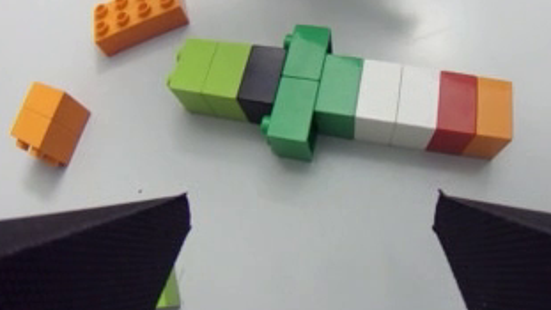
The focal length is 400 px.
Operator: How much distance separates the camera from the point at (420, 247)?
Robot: ~7.3 in
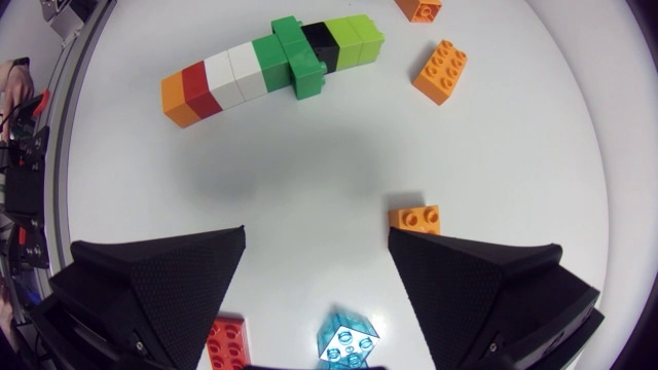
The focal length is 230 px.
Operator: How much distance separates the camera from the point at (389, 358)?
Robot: ~5.4 in
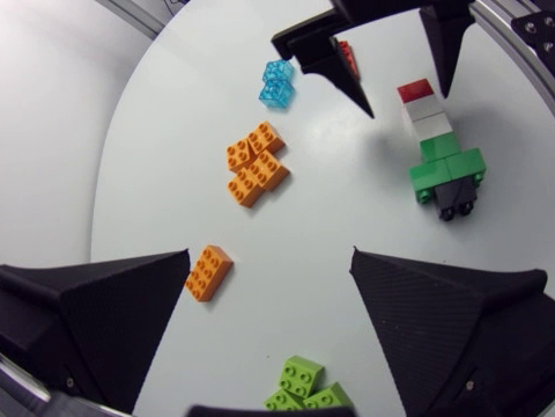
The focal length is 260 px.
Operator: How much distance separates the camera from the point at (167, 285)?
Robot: ~3.5 in
